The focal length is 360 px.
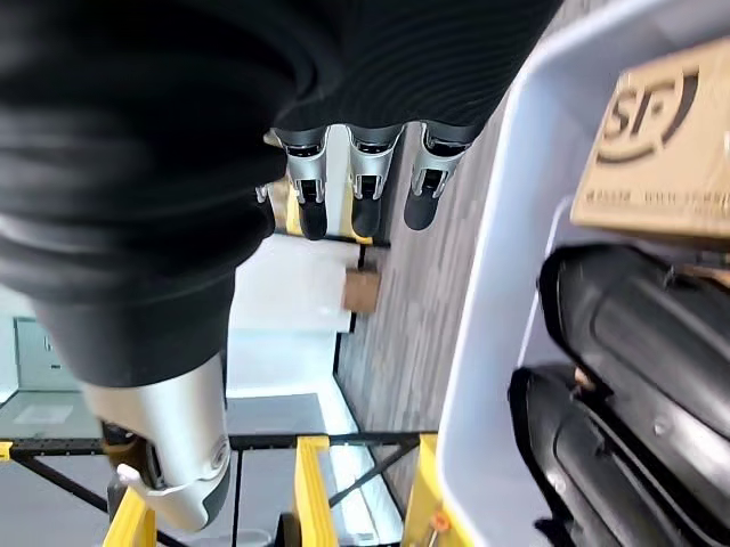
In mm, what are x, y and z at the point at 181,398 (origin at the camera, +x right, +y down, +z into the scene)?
(-32, 21, 71)

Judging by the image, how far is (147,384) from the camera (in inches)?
2.59

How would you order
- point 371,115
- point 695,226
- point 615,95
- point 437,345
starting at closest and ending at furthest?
point 371,115 < point 695,226 < point 615,95 < point 437,345

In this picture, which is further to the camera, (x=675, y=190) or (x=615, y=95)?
(x=615, y=95)

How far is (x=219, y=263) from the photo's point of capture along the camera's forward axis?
61 mm

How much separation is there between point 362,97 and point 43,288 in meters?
0.070

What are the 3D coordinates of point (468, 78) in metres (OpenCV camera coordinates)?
(0.027, -0.047, 0.080)

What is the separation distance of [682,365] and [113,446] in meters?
0.359

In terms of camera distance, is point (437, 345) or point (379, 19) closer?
point (379, 19)

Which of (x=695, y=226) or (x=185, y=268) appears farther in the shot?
(x=695, y=226)

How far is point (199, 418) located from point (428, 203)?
0.129 metres

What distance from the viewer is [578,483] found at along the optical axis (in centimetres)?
32.8

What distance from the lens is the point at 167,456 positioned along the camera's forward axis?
0.075 meters

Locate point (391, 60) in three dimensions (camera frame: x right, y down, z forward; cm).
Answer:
(0.9, -4.6, 7.2)

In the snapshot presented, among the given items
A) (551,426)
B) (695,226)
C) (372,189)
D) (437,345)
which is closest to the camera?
(372,189)

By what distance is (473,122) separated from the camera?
0.102m

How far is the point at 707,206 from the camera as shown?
0.237m

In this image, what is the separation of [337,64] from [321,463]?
92.5cm

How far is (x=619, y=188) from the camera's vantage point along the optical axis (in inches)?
11.61

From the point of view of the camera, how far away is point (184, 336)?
0.212 feet

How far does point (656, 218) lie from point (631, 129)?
78 mm

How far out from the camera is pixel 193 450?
0.256ft
